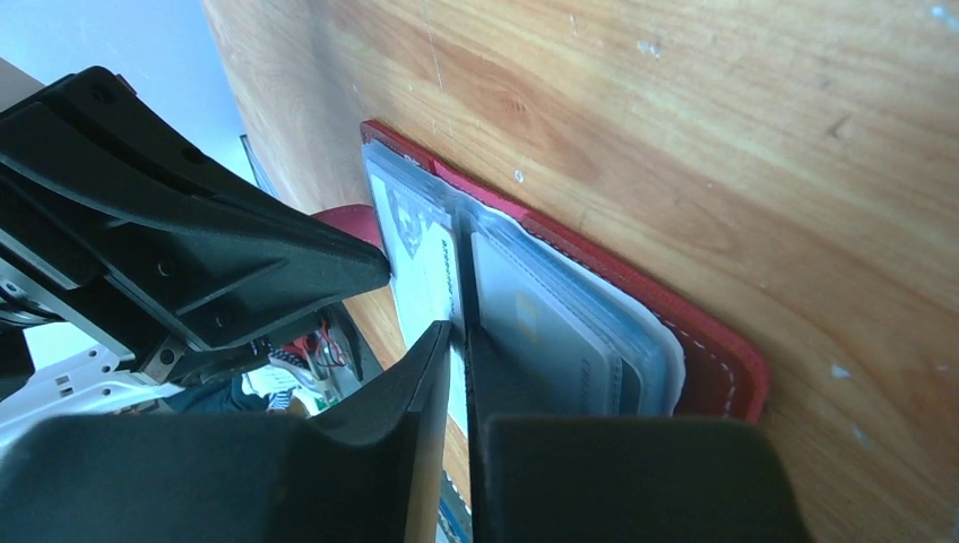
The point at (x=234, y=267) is 6.4 centimeters above the table.
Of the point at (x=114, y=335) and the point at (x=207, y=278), the point at (x=207, y=278) is lower.
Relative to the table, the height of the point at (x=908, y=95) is 0.0 centimeters.
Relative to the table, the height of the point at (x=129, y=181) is 8.2 centimeters.
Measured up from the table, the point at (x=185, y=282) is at 8.2 centimeters.
